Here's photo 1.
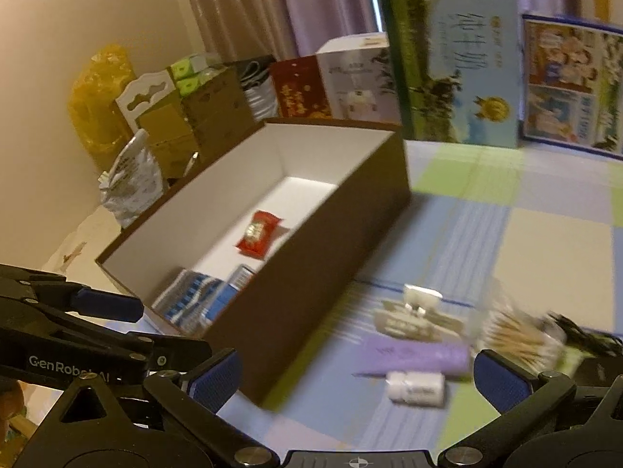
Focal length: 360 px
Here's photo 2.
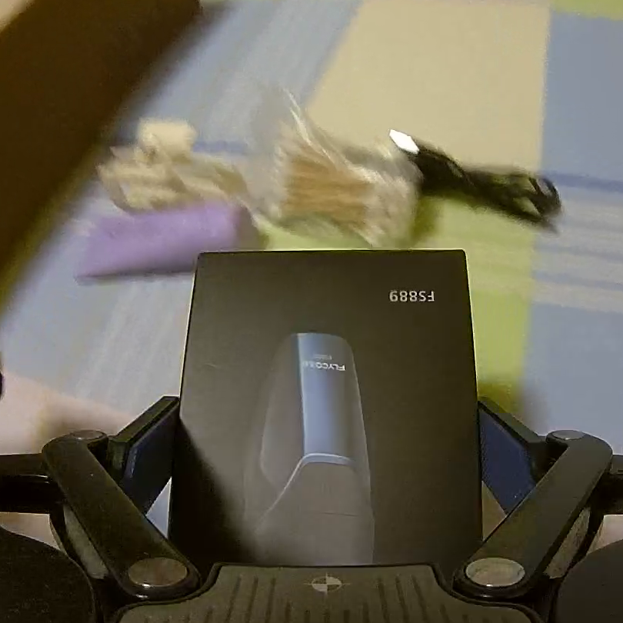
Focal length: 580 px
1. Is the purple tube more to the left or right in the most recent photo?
left
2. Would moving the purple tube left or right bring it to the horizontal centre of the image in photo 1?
left
